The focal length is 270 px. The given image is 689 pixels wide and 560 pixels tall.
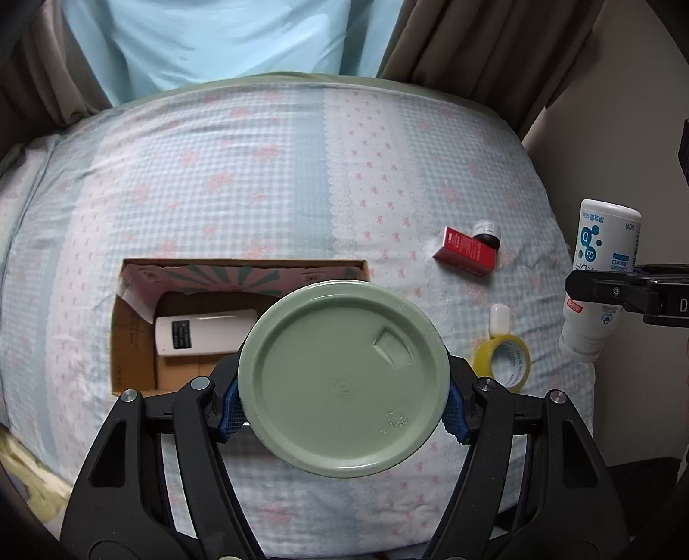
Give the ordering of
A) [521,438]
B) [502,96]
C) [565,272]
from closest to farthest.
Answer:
[521,438], [565,272], [502,96]

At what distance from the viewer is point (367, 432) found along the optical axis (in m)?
0.070

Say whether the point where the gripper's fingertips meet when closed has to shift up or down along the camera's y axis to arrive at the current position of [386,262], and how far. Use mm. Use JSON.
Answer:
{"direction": "up", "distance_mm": 43}

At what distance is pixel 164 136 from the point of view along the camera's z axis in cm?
44.9

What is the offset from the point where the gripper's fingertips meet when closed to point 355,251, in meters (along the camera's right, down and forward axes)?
(0.015, -0.059, 0.269)

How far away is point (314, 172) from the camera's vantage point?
1.473 ft

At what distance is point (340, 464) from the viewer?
66 millimetres

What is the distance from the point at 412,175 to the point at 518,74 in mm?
617

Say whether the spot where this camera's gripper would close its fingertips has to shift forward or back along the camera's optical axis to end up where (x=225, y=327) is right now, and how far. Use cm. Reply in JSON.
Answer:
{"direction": "forward", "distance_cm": 18.7}

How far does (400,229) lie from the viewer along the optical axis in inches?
16.77

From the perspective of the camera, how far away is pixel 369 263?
1.299ft

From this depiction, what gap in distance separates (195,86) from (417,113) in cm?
60.8

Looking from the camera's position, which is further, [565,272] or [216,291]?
[565,272]

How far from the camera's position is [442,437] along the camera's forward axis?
0.307 metres

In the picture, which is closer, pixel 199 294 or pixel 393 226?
pixel 199 294

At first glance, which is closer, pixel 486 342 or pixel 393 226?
pixel 486 342

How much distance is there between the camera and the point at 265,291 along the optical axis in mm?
348

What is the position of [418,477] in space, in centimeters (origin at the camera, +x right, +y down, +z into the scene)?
(10.3, 29.5, 28.0)

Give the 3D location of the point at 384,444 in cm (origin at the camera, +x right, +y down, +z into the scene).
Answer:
(1.2, 5.5, 6.9)

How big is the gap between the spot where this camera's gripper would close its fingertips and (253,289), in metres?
0.245

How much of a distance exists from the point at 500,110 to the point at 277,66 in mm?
801

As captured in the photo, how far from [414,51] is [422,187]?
0.482 meters

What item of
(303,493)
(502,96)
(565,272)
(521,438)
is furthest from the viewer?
(502,96)

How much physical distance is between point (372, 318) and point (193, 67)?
1.039m

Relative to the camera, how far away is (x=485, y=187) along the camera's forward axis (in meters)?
0.499

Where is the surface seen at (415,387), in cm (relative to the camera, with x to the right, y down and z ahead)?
(2.2, 3.7, 7.5)

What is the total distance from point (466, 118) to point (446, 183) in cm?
30.1
